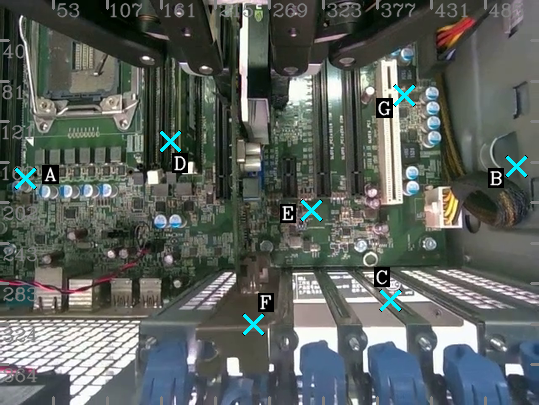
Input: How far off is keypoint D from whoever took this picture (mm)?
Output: 214 millimeters.
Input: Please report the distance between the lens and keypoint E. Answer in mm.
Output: Roughly 208 millimeters.
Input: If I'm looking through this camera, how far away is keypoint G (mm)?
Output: I'd say 207 millimeters.
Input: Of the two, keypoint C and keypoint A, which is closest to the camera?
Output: Keypoint C, it seems.
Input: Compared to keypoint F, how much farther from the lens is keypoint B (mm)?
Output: 50 millimeters behind.
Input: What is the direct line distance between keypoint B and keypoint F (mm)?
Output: About 138 millimeters, straight-line.
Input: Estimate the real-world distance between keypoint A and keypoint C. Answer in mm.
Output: Close to 236 millimeters.
